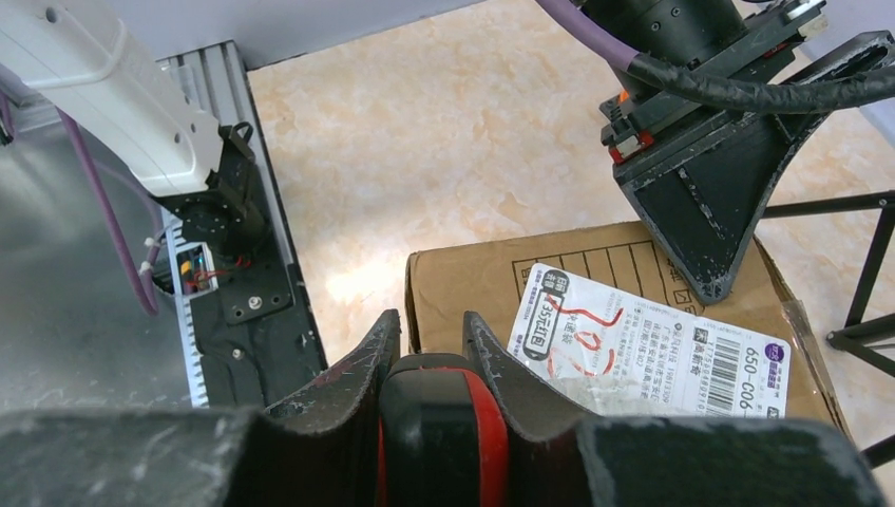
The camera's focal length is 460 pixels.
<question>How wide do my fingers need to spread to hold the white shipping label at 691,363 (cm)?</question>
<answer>4.9</answer>
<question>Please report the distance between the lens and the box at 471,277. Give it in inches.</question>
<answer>9.1</answer>
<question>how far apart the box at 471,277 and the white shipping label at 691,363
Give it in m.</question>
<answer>0.113</answer>
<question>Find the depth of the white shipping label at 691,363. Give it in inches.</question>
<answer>8.4</answer>
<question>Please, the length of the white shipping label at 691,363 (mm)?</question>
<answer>130</answer>
